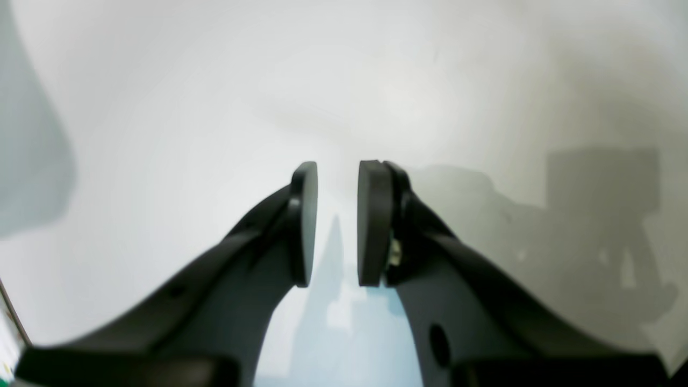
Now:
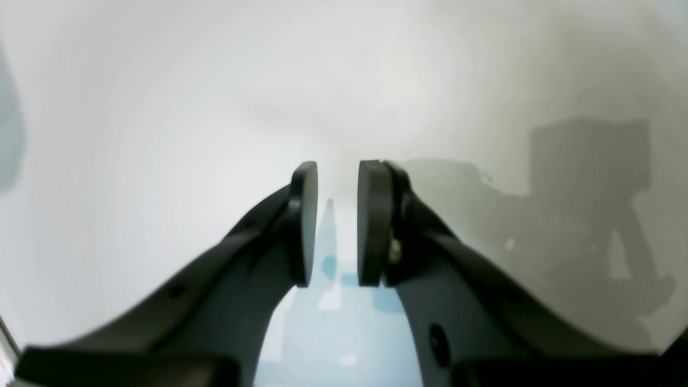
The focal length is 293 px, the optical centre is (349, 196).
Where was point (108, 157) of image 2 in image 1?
[151, 188]
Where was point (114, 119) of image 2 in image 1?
[159, 154]
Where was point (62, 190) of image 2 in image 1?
[107, 217]
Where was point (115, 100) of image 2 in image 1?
[161, 137]
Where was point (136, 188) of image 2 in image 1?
[176, 217]
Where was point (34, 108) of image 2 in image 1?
[86, 144]
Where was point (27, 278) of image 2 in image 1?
[69, 300]
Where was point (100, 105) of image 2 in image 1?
[146, 141]
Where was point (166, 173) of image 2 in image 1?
[204, 203]
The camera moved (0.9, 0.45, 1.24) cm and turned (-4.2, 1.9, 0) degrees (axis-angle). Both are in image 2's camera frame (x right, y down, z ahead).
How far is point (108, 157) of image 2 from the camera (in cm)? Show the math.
Same point in image 1: (151, 188)
Lens distortion: small
Without the rotation = (151, 188) rotated by (4.2, -1.9, 0) degrees = (136, 166)
Parallax in x = 136 − 108 = 28 px
Pixels from centre = 136 − 349 = -213 px
Depth = (focal length × move right − pixels from centre × move ahead) ÷ parallax = (293 × 0.9 − (-213) × 1.24) ÷ 28 = (263.7 − (-264.12)) ÷ 28 = 527.82 ÷ 28 = 18.9 cm
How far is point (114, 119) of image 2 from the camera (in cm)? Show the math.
Same point in image 1: (159, 154)
Lens distortion: small
Without the rotation = (159, 154) rotated by (4.2, -1.9, 0) degrees = (142, 131)
Parallax in x = 142 − 114 = 28 px
Pixels from centre = 142 − 349 = -207 px
Depth = (focal length × move right − pixels from centre × move ahead) ÷ parallax = (293 × 0.9 − (-207) × 1.24) ÷ 28 = (263.7 − (-256.68)) ÷ 28 = 520.38 ÷ 28 = 18.6 cm
